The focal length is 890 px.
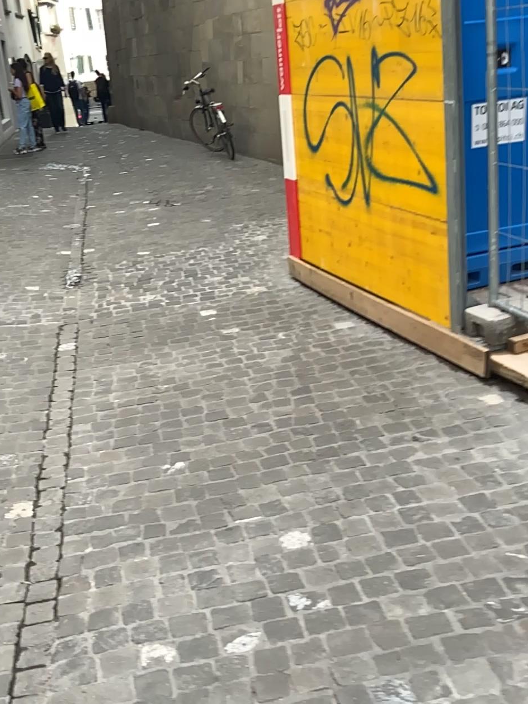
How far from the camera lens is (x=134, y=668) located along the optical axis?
2.28 meters

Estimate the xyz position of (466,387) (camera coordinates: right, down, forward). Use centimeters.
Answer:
(86, 15, 383)

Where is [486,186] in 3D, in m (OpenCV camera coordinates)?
(1.16, -0.86, 4.71)

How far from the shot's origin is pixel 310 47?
5047 mm

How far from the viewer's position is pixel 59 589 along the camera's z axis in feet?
8.74

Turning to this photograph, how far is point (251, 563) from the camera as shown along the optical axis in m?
2.70

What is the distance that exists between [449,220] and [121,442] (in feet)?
5.64

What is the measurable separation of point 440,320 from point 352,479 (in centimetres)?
129

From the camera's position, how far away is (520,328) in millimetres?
3941

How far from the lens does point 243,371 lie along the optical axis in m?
4.30

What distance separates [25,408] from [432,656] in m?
2.44

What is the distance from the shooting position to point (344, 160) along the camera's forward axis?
15.9ft

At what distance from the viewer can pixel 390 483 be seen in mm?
3072

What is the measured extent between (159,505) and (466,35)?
2.78m

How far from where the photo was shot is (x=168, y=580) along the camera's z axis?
2659mm

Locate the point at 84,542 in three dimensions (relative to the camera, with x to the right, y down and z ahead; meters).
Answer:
(-0.59, 0.63, 2.91)
